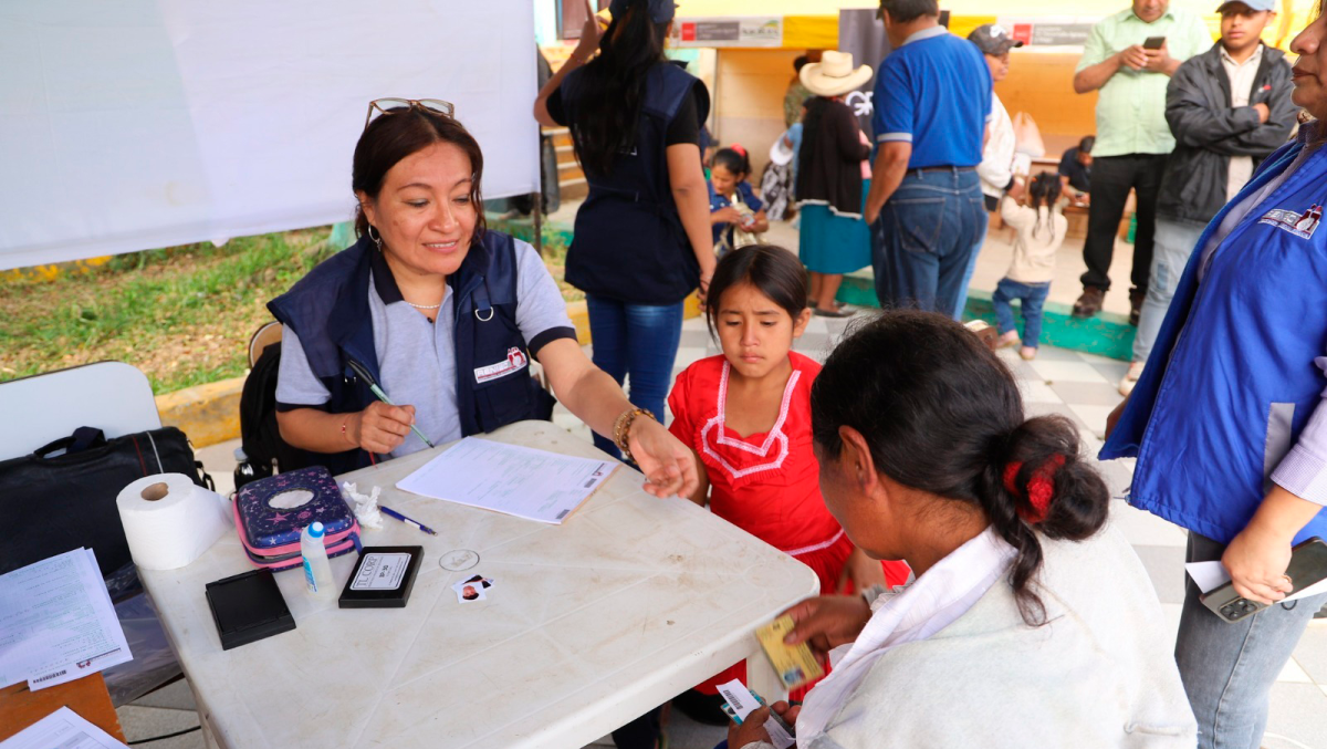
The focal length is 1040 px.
Judging by the image, how wide do you think the toilet paper roll at 170,519 is?
a. 0.82 metres b. 0.11 metres c. 0.42 metres d. 0.21 metres
=> b
Checking: how far is the black backpack at 265,416 from the printed form at 509,479?
a. 0.48 metres b. 0.33 metres
=> a
